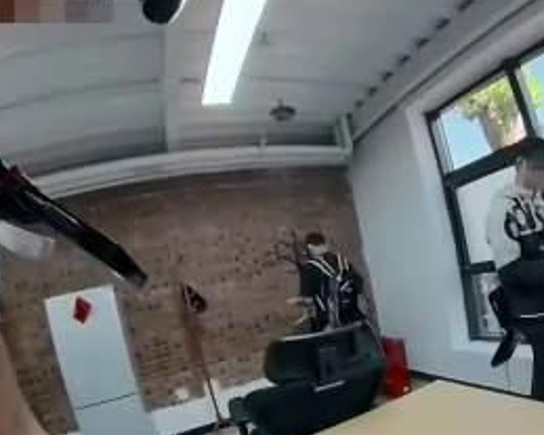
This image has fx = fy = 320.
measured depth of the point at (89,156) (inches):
132.3
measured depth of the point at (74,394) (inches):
83.3
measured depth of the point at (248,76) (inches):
113.2
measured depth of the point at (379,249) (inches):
143.7
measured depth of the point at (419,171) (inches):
117.1
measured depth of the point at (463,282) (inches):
106.9
